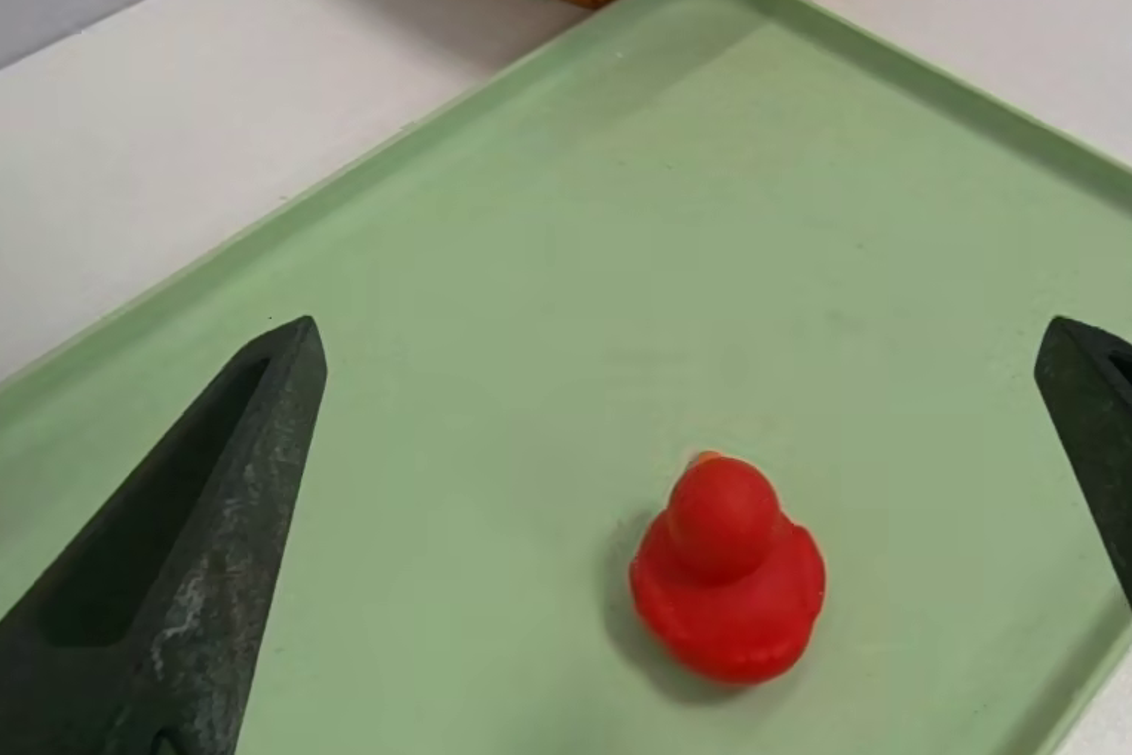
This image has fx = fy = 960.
- The red duck — how wide is it in reality in millimeters?
- about 44 millimeters
- For this image, determine the depth of the red duck. Report lengths in millimeters.
- about 217 millimeters
